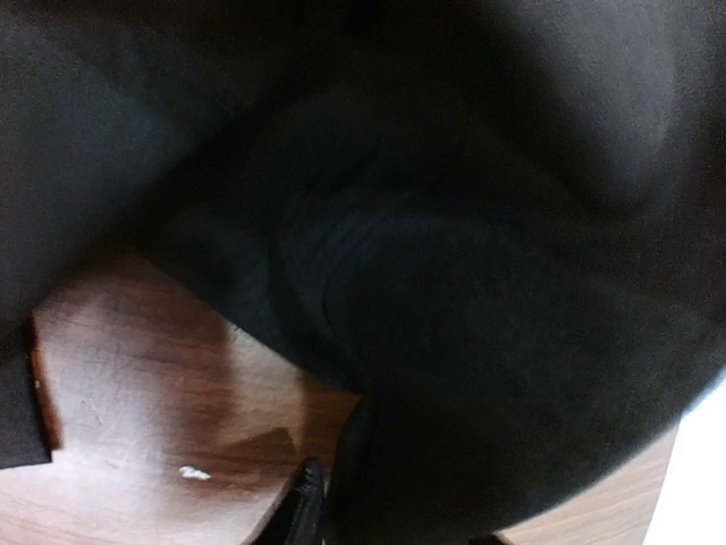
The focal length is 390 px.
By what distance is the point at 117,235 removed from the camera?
0.306ft

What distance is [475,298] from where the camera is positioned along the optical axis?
0.129m

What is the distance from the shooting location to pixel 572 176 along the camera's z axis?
0.144 m

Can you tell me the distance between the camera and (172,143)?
0.301 feet

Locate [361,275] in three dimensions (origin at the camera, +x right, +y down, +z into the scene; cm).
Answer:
(-0.2, 0.2, 12.2)

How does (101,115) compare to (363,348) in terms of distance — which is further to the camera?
(363,348)

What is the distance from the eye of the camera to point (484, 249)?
0.134 metres

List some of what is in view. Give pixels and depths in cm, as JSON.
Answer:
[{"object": "black shirt", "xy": [454, 226], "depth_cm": 13.3}]

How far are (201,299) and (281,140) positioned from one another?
2.05 inches

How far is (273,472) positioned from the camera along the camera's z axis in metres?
0.112

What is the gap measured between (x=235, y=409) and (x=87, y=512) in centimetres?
6.7

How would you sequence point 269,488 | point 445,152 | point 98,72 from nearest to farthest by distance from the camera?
point 98,72
point 269,488
point 445,152

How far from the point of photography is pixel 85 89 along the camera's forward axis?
0.263 feet

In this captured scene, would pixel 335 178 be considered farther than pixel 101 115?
Yes

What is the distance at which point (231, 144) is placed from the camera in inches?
3.92

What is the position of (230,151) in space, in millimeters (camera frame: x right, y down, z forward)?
(-39, -33, 100)

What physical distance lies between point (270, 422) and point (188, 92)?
102 millimetres

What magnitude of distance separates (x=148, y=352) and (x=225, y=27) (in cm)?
10.0
